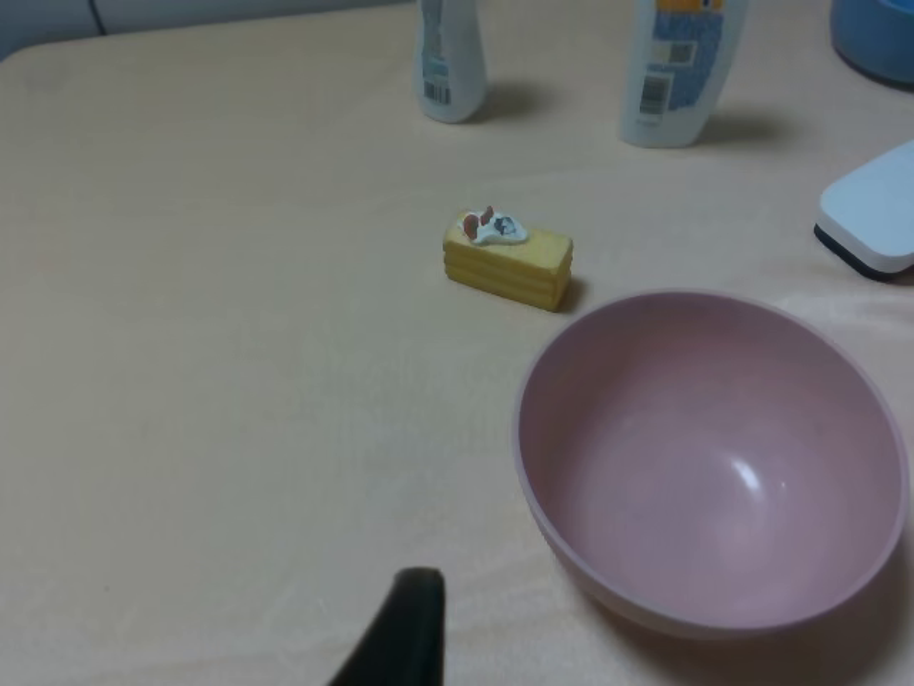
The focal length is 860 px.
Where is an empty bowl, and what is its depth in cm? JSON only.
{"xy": [710, 458], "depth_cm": 41.2}
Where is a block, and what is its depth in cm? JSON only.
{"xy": [509, 257], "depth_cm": 46.4}
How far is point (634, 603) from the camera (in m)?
0.309
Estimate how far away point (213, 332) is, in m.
0.482
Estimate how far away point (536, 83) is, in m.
0.608
